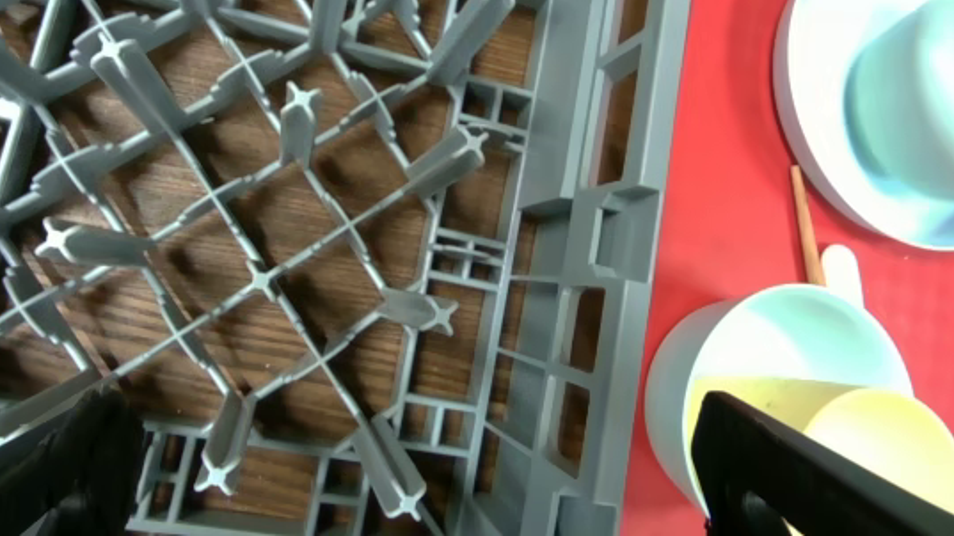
Measure the gap from the fingertips to the red tray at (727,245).
=> 257 mm
